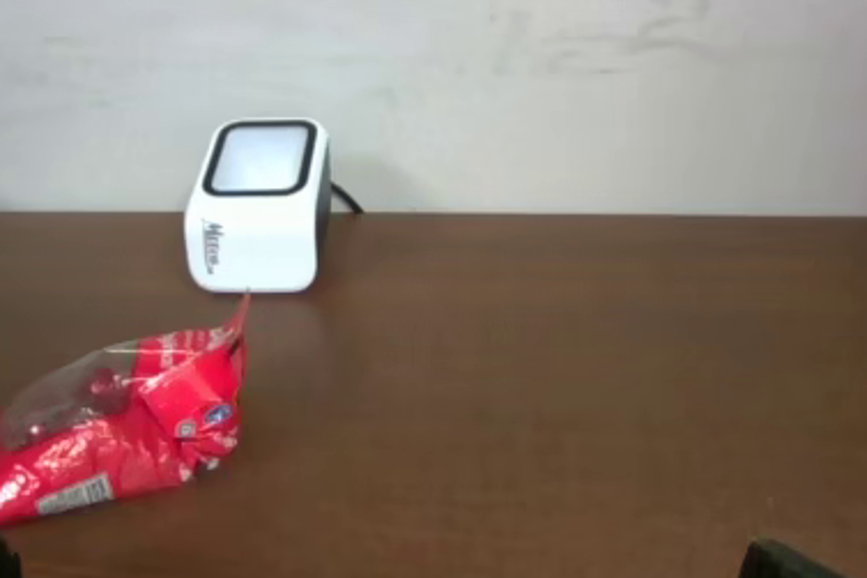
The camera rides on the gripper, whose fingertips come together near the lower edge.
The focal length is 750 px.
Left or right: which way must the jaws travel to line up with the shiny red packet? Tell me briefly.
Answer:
Looks like left.
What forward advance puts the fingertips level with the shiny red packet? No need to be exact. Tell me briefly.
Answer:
Estimated 21 cm.
